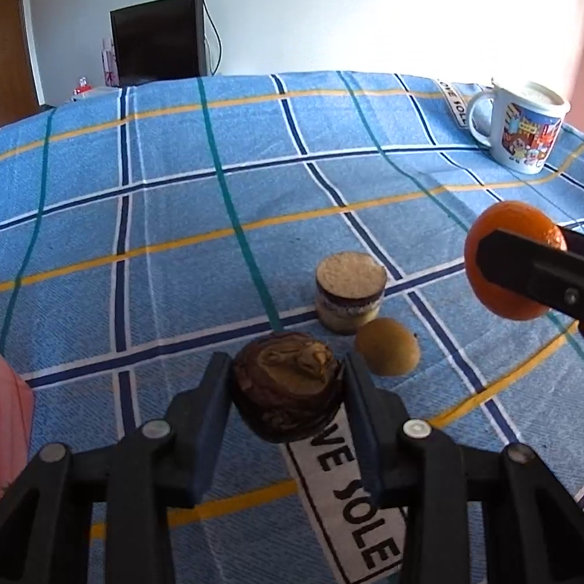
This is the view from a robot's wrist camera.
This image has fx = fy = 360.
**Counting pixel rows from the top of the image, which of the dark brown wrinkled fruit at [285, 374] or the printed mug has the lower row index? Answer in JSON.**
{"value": "the printed mug"}

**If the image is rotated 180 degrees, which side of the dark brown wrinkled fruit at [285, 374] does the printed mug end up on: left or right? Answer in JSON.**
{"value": "left"}

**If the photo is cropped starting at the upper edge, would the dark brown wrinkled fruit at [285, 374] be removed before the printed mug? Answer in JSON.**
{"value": "no"}

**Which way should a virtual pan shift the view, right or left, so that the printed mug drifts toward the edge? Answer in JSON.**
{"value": "left"}

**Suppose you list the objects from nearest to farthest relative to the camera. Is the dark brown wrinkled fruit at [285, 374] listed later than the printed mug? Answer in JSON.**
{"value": "no"}

